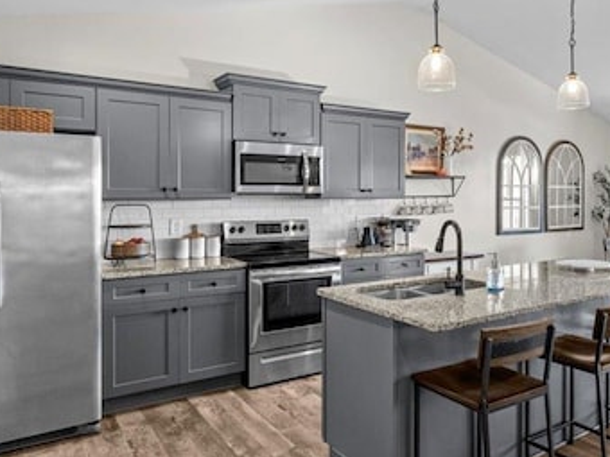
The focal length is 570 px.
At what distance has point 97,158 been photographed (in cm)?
365

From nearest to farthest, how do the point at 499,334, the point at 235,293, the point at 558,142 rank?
the point at 499,334 → the point at 235,293 → the point at 558,142

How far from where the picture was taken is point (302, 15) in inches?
210

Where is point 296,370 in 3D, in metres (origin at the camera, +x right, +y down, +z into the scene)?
(-0.04, 1.09, 4.60)

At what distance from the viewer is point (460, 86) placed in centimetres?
628

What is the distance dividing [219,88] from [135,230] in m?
1.30

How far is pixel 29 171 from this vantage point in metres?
3.52

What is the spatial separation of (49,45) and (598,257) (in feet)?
22.7

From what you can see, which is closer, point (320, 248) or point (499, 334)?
point (499, 334)

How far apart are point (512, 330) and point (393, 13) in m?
4.50

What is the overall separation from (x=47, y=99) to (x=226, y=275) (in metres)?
1.67

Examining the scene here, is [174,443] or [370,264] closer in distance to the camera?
[174,443]

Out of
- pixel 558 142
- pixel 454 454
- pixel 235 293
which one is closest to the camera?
pixel 454 454

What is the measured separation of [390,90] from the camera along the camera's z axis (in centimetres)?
584

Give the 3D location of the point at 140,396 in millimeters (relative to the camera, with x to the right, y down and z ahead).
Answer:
(-1067, 1125, 4182)

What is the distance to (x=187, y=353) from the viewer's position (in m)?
4.25

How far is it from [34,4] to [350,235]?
3.14 metres

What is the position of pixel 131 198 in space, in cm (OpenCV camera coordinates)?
(-120, -23, 436)

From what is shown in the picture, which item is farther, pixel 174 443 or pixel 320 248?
pixel 320 248

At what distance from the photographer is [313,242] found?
5478 millimetres

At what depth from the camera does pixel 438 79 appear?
298cm

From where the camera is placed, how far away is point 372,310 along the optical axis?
2.56 meters

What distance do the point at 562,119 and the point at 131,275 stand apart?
224 inches
